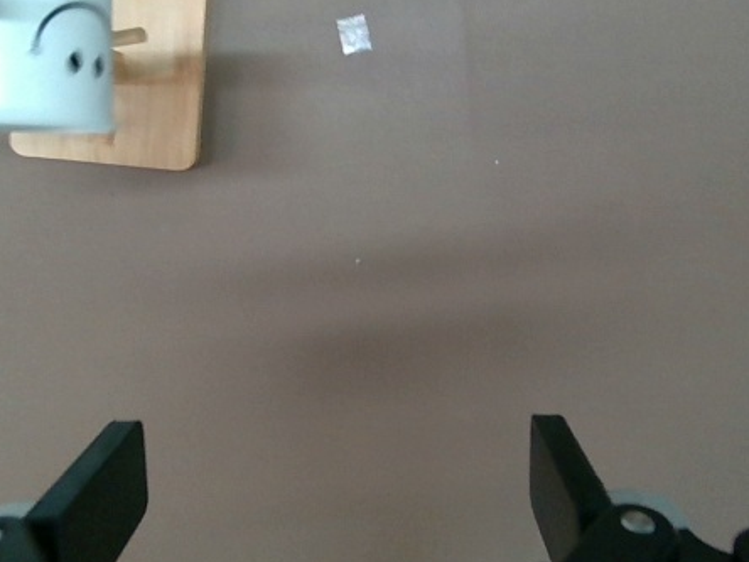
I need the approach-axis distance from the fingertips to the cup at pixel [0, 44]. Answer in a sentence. The remaining forward travel before the fingers are even with the cup at pixel [0, 44] is 10.5 cm.
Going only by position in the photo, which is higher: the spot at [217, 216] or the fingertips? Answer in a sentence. The spot at [217, 216] is higher in the photo.
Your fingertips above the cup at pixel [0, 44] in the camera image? No.
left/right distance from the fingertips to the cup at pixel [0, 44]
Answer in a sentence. Compared with the fingertips, the cup at pixel [0, 44] sits off to the side by 14.3 cm to the left.
